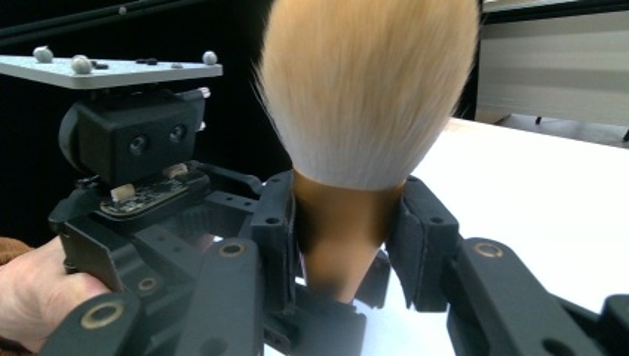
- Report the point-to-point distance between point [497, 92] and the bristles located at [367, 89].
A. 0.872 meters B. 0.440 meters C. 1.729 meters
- C
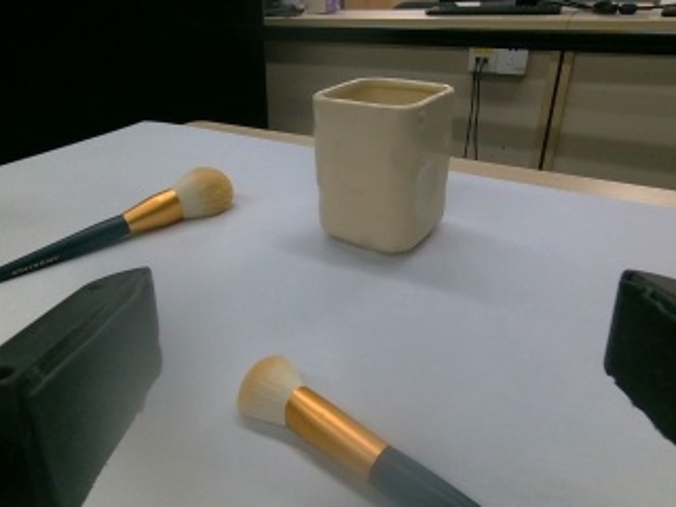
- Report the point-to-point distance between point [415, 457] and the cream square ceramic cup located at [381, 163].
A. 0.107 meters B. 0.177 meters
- B
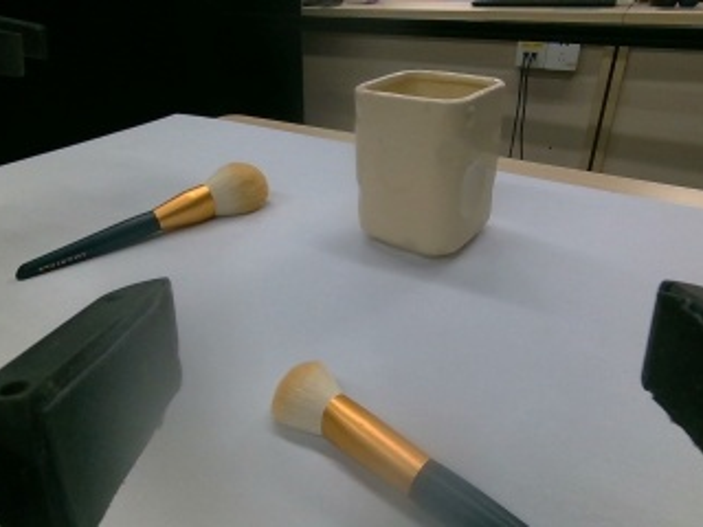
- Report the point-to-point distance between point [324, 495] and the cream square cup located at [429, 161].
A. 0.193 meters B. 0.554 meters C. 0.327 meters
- A
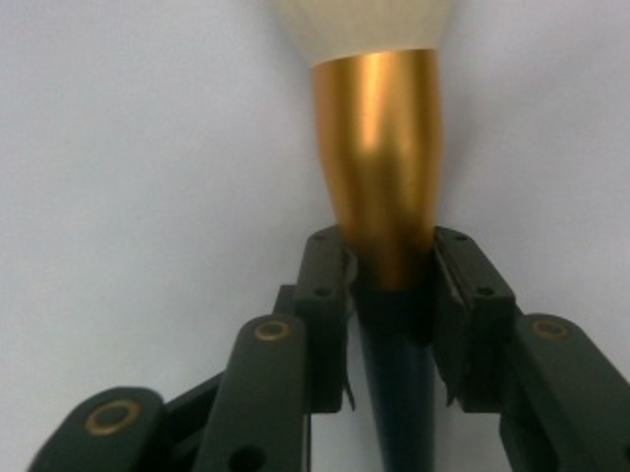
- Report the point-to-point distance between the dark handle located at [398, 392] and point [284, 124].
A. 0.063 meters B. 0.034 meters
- A
